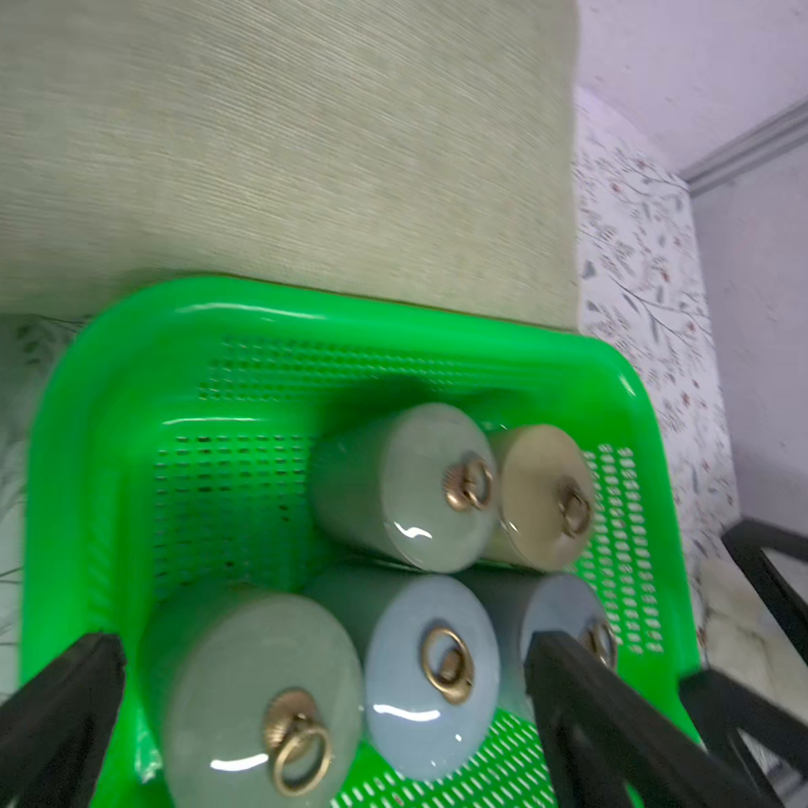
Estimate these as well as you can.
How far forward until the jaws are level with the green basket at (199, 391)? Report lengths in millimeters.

150 millimeters ahead.

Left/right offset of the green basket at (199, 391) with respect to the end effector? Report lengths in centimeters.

7.1 centimeters left or so.

